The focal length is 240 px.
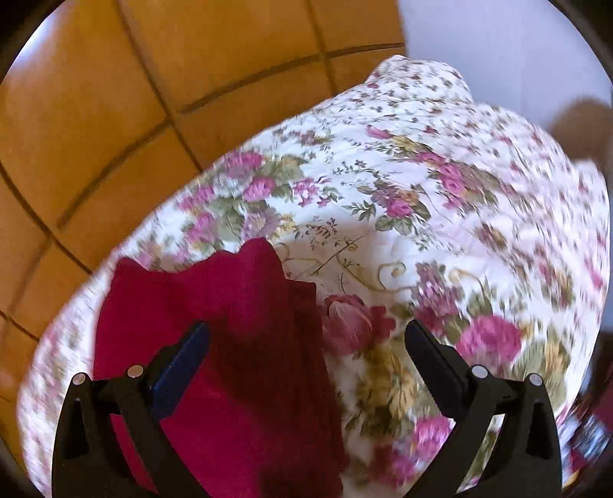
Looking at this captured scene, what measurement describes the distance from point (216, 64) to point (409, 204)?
0.462 m

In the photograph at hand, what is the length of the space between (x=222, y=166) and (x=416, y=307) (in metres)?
0.385

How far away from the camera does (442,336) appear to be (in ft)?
0.470

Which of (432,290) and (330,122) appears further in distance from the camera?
(330,122)

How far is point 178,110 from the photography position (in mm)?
357

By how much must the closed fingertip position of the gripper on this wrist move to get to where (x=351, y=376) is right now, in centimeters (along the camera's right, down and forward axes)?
(3.0, 4.5, 1.6)

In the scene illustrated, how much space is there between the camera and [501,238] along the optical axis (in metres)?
0.172

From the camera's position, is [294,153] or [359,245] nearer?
[359,245]

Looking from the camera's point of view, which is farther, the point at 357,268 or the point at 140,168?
the point at 140,168

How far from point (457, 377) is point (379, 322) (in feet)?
0.340

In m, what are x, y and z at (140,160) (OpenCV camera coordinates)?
(-0.341, -0.201, 0.368)

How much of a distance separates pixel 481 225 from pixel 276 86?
1.660ft

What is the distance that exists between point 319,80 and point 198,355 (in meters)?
0.639

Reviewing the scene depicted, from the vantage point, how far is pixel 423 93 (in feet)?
1.391

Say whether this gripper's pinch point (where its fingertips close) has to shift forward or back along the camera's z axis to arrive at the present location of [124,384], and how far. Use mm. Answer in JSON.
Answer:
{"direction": "back", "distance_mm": 77}

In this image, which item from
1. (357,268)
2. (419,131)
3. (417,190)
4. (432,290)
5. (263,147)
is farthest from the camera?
(263,147)

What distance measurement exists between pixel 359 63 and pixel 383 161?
1.573ft

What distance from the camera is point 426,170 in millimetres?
260

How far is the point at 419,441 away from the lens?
0.341 feet

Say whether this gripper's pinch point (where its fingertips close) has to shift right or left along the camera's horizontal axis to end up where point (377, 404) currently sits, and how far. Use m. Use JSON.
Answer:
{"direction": "right", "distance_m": 0.046}

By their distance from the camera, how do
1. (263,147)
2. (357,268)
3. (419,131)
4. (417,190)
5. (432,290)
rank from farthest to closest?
(263,147)
(419,131)
(417,190)
(357,268)
(432,290)

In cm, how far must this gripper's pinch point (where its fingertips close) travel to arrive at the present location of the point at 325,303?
6.0

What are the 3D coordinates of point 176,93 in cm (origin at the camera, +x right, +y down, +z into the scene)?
(-25.6, -32.8, 33.2)

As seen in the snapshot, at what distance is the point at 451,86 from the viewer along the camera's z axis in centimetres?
39.7

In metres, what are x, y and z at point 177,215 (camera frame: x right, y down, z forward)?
(-0.207, -0.068, 0.338)

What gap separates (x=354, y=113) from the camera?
41.8cm

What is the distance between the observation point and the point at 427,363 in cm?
8.1
